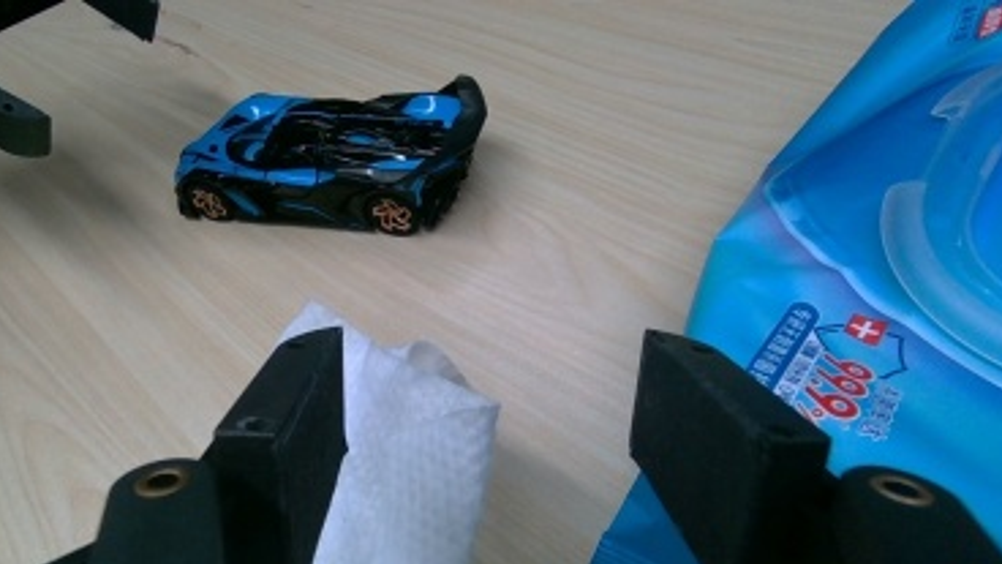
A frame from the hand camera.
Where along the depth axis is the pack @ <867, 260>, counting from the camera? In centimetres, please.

In camera coordinates, the pack @ <867, 260> has a depth of 13.4 centimetres.

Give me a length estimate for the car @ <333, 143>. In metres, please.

The span of the car @ <333, 143> along its longest direction is 0.134 metres.

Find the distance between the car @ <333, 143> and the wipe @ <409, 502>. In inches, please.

A string stretched from the car @ <333, 143> to the wipe @ <409, 502> would measure 6.5 inches.

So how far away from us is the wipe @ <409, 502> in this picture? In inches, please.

The z-distance from the camera to the wipe @ <409, 502> is 5.3 inches.

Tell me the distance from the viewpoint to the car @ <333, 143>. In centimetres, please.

Relative to the camera, the car @ <333, 143> sits at a depth of 24.7 centimetres.

